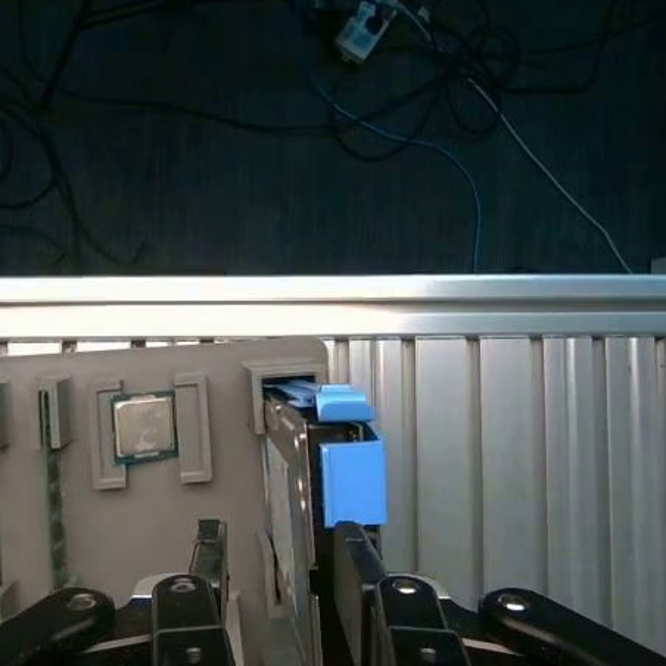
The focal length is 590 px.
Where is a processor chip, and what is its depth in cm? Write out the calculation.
Position in the image: (145, 416)
Edges: (142, 393), (146, 459)
Apparent size = √((146 - 142)² + (459 - 393)²) = 66 px
True size ≈ 3.7 cm
Depth = focal length · true size / apparent size = 590 · 3.7 / 66 = 33.1 cm
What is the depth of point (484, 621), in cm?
10.4
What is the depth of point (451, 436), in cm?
34.5
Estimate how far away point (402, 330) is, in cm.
34.6
